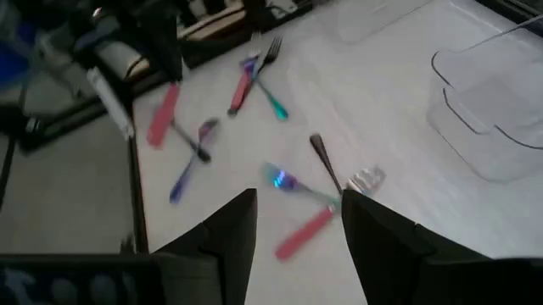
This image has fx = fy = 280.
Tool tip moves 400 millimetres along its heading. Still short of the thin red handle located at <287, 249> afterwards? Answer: no
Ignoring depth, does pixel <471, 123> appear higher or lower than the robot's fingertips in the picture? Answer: higher
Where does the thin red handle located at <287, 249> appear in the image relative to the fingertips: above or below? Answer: below
